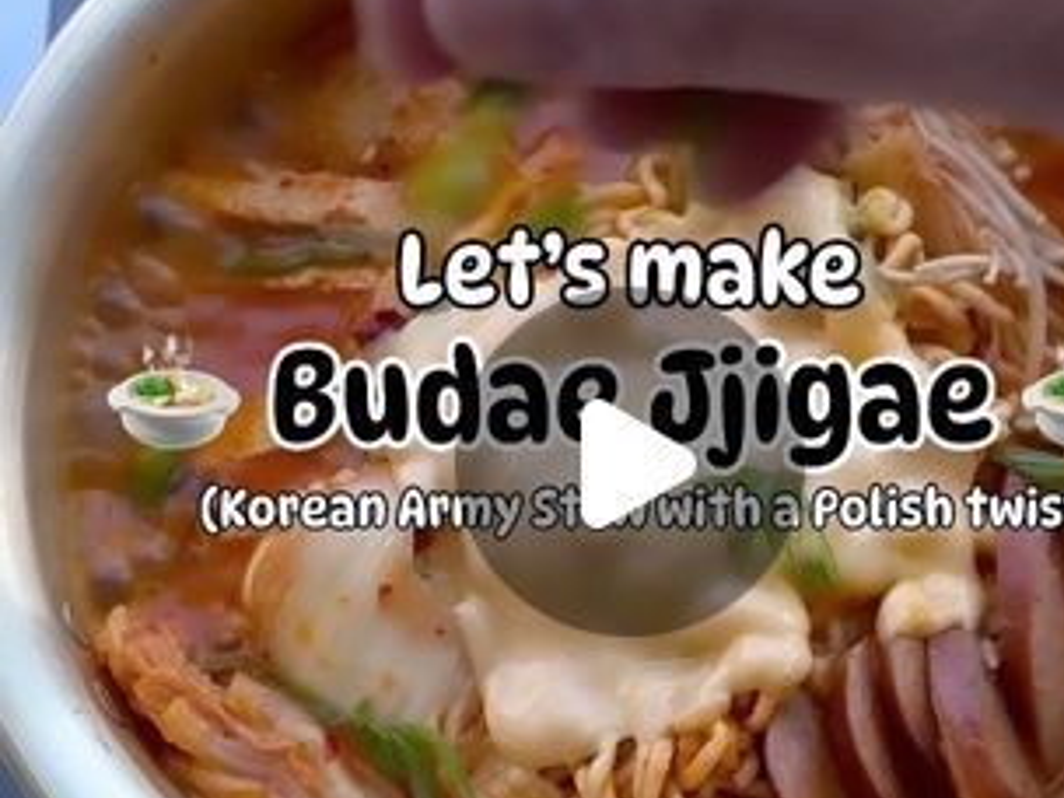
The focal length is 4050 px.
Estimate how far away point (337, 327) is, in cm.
77.4
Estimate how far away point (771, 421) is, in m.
0.738
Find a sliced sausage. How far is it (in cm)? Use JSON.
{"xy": [1041, 645], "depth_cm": 71.2}
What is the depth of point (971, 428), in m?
0.737
